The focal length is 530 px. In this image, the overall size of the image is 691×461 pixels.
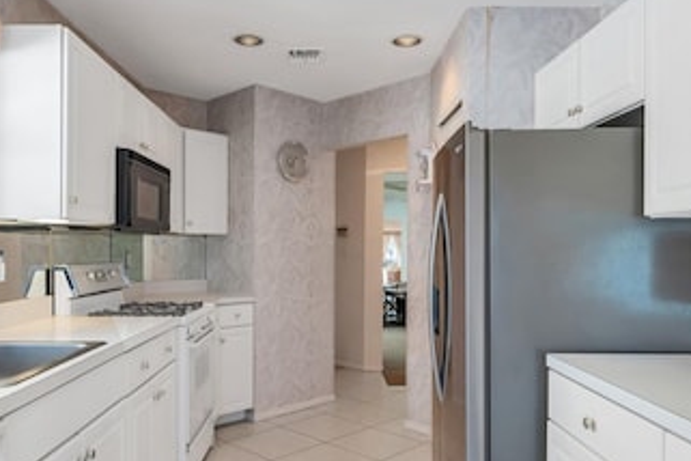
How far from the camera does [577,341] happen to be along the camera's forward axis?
5.75 ft

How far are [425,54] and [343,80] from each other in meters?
0.69

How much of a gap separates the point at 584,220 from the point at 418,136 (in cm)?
205

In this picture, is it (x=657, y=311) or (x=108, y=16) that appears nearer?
(x=657, y=311)

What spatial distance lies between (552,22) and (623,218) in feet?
4.49

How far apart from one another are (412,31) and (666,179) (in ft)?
5.87

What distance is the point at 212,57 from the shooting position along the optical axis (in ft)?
10.9

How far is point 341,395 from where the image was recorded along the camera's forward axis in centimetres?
449

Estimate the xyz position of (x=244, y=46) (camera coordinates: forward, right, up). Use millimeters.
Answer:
(3136, -609, 1098)

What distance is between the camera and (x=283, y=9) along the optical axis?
2663 mm

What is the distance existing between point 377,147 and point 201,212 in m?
2.20

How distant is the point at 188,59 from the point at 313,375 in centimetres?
251

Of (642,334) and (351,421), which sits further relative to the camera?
(351,421)

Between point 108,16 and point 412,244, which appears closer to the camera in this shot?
point 108,16

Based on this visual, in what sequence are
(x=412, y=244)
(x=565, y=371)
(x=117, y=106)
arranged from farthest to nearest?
(x=412, y=244), (x=117, y=106), (x=565, y=371)

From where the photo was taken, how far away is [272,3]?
2.59m

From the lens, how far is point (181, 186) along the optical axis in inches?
146

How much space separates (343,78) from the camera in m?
3.75

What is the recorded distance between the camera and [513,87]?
266 cm

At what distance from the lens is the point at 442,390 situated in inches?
83.9

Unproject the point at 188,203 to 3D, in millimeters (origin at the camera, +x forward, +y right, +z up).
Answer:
(3742, -1124, 193)

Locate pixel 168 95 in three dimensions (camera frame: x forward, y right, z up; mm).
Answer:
(4051, -1371, 1041)

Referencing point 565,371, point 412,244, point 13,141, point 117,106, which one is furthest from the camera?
point 412,244
